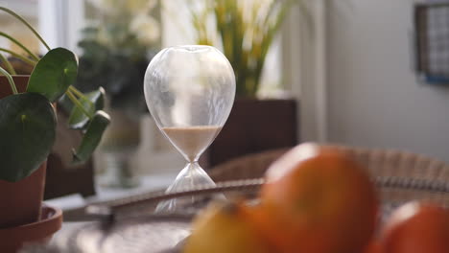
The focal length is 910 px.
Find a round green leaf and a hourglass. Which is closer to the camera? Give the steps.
Round green leaf: at (54, 74), depth: about 67.1 cm
Hourglass: at (190, 106), depth: about 77.7 cm
Comparison: 67.1 < 77.7
Answer: round green leaf
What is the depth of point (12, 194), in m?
0.697
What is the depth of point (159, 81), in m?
0.762
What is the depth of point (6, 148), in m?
0.649
